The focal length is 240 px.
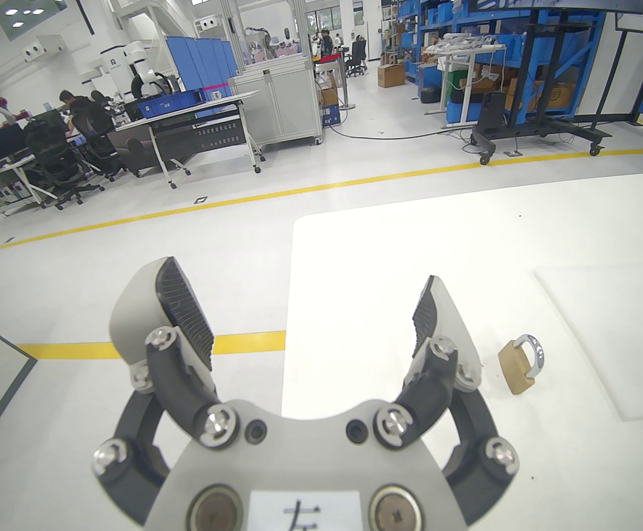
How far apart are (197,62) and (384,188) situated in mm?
4128

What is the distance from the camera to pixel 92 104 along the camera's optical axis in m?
2.577

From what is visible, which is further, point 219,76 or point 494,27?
point 219,76

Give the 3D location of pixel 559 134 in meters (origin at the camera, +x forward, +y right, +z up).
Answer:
(2.023, 2.279, 1.208)

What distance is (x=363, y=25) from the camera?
5021 mm

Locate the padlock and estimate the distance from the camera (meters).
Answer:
(520, 365), 0.224 meters

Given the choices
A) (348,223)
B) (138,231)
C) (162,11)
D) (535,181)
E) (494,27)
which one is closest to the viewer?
(348,223)

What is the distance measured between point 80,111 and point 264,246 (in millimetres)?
3133

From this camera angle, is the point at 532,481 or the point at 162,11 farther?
the point at 162,11

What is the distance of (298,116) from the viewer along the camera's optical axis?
2693 mm

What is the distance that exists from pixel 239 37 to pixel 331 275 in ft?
9.786

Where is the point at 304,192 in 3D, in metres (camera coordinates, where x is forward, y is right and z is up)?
(2.023, -0.071, 0.609)

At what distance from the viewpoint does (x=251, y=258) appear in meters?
1.541

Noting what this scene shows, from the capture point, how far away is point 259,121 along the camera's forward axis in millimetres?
2691

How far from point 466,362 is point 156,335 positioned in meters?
0.108

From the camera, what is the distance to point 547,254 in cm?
33.9

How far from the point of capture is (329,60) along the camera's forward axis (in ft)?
10.690

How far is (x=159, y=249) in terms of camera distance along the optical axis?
1.795 m

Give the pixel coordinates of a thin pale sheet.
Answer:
(583, 327)
